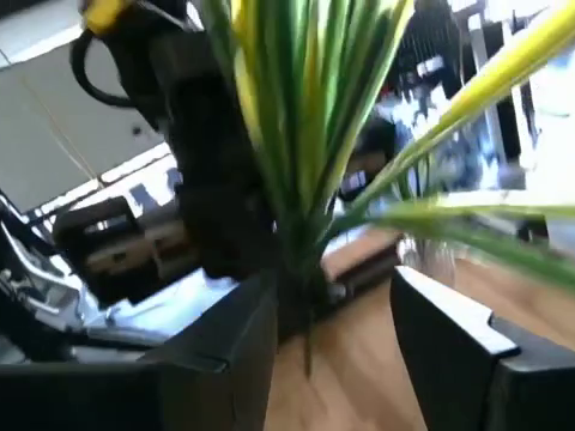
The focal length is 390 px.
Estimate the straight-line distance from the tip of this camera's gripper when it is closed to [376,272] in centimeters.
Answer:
64.9

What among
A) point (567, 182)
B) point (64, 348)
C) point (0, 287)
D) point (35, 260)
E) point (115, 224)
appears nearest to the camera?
point (115, 224)

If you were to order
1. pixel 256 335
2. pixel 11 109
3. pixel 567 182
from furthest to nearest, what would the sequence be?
pixel 11 109 → pixel 567 182 → pixel 256 335

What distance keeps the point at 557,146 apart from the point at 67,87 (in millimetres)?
3390

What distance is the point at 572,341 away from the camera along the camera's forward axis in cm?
47.4

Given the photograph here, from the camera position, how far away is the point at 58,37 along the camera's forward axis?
125.42 inches

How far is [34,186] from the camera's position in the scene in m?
2.911

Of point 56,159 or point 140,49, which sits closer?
point 140,49

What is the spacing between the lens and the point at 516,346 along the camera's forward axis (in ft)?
0.199

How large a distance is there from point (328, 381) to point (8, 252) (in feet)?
7.678

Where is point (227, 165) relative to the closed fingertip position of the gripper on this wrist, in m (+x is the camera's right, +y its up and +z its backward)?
(-0.048, 0.046, -0.100)

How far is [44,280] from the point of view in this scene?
2364 millimetres

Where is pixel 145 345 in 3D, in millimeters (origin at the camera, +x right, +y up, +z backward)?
(-226, -208, -627)

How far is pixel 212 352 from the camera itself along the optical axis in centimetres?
6.1

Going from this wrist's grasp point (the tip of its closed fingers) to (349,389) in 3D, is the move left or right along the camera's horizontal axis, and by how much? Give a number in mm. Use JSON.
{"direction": "right", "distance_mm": 74}

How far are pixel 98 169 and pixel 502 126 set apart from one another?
285.3 cm

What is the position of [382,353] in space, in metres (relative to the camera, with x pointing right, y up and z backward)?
(0.146, -0.212, -0.586)

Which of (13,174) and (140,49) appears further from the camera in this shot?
(13,174)

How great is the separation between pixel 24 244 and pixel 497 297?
2659mm

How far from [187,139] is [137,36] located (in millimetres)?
65

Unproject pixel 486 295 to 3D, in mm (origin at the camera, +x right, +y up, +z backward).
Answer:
(315, -126, -596)

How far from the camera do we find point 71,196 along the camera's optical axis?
301.2 centimetres

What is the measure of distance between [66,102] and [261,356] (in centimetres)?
327.8

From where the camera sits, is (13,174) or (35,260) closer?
(35,260)

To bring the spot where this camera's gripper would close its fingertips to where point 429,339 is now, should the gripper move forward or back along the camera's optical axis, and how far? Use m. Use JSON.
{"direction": "back", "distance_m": 0.029}

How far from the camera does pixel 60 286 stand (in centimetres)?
239.6

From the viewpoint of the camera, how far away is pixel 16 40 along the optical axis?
10.283 ft
